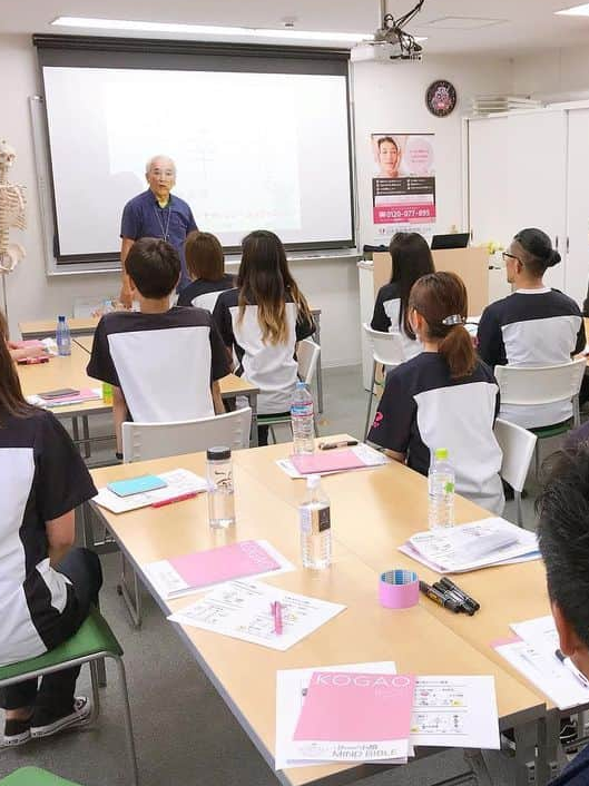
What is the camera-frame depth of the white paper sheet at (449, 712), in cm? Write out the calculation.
Edge pixels: (411, 712), (498, 712)
Physical size across the view ≈ 15.2 cm
Size in the image = 498 - 411 = 87 px
Focal length ≈ 930 px
Depth = focal length · physical size / size in the image = 930 · 15.2 / 87 = 162.5 cm
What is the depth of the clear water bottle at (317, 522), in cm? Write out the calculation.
Edge pixels: (312, 474), (318, 570)
Physical size across the view ≈ 23.7 cm
Size in the image = √((318 - 312)² + (570 - 474)²) = 96 px
Depth = focal length · physical size / size in the image = 930 · 23.7 / 96 = 229.6 cm
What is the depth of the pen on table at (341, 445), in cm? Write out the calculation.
Edge pixels: (318, 447), (359, 443)
Physical size across the view ≈ 14.7 cm
Size in the image = √((359 - 318)² + (447 - 443)²) = 41 px
Depth = focal length · physical size / size in the image = 930 · 14.7 / 41 = 333.4 cm
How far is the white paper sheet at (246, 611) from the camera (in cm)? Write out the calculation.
Edge pixels: (169, 618), (344, 607)
Physical size across the view ≈ 38.3 cm
Size in the image = √((344 - 169)² + (618 - 607)²) = 175 px
Depth = focal length · physical size / size in the image = 930 · 38.3 / 175 = 203.5 cm
